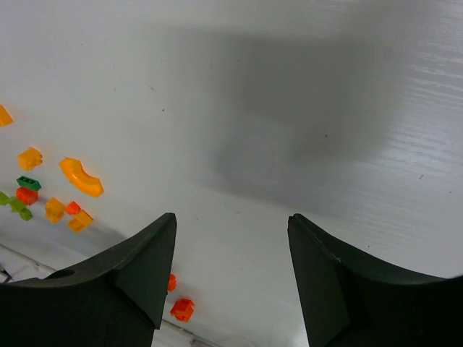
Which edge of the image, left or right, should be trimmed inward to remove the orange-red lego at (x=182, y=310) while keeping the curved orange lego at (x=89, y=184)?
Right.
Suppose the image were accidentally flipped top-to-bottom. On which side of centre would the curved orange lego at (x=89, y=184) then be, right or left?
Left.
